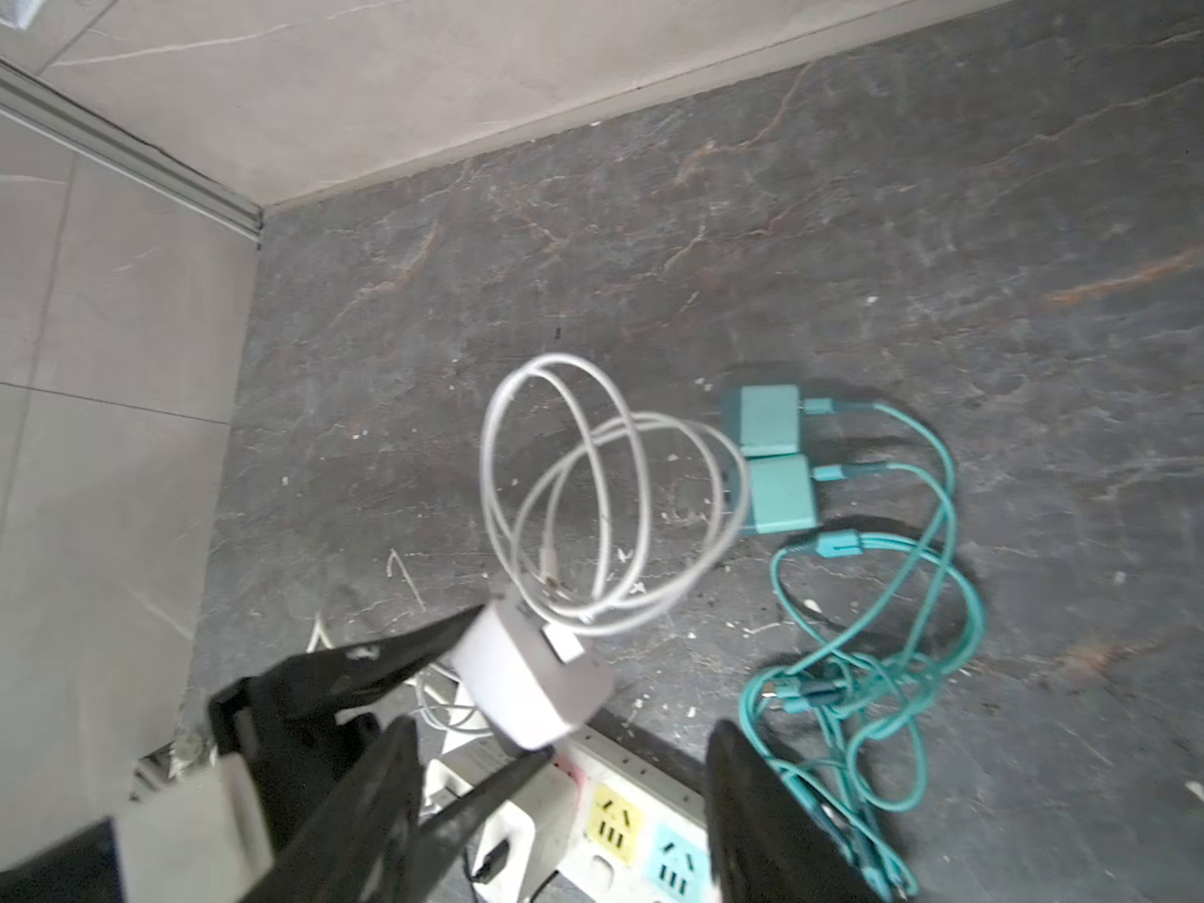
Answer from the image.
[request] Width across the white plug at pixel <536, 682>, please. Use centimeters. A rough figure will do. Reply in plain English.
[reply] Roughly 5 cm.
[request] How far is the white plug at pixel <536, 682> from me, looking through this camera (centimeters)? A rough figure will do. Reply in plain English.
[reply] It's 17 cm away.
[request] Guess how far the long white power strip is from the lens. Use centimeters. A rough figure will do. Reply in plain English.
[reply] The long white power strip sits about 32 cm away.
